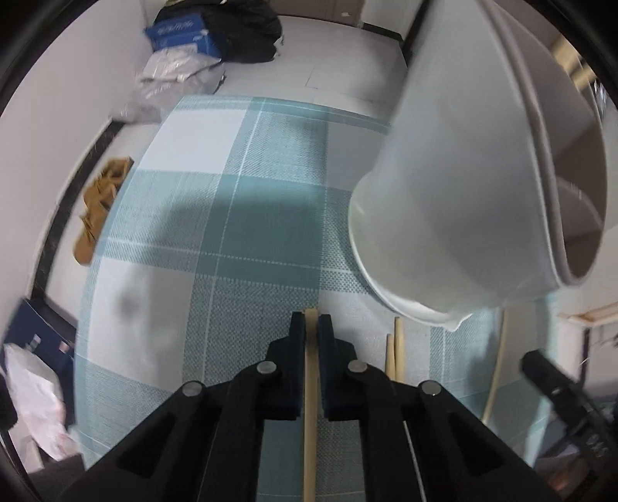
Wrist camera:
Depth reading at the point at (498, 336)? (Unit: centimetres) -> 14.8
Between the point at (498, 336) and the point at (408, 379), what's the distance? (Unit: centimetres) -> 10.0
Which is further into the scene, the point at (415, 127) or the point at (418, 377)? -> point at (418, 377)
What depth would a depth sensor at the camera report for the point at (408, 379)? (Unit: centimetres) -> 13.0
